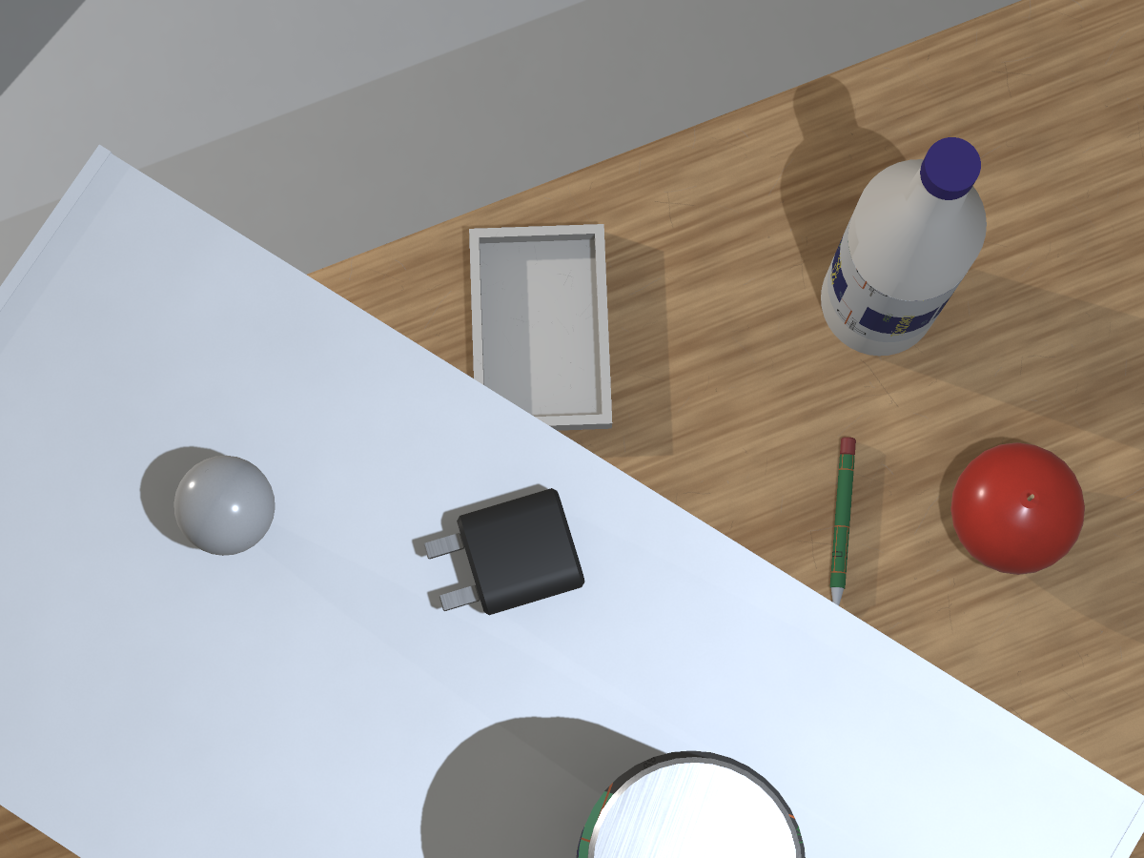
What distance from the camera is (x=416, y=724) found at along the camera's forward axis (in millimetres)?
974

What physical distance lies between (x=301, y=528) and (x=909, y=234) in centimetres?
50.4

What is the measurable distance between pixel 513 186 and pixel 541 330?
96.9 centimetres

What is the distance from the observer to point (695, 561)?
987 millimetres

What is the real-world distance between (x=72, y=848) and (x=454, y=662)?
168mm

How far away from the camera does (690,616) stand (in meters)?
0.98

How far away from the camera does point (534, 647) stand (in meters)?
0.98

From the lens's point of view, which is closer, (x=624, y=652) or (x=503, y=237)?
(x=624, y=652)

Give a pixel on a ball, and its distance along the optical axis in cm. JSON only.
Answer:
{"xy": [224, 505], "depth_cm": 95.0}

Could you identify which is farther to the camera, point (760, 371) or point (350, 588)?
point (760, 371)

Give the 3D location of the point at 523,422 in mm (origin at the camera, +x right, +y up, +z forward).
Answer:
(-20, 3, 997)

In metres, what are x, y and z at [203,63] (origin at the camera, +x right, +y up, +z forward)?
(-0.387, 0.384, 2.553)

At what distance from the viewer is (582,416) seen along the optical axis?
155.5cm

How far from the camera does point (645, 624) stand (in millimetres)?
982

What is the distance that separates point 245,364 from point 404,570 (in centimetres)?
10.8

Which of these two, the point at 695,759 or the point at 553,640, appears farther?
the point at 553,640

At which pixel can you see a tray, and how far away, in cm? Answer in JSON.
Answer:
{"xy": [543, 321], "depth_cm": 158.2}

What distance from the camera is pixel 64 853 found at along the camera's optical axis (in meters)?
1.52

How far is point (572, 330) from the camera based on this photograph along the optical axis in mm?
1581
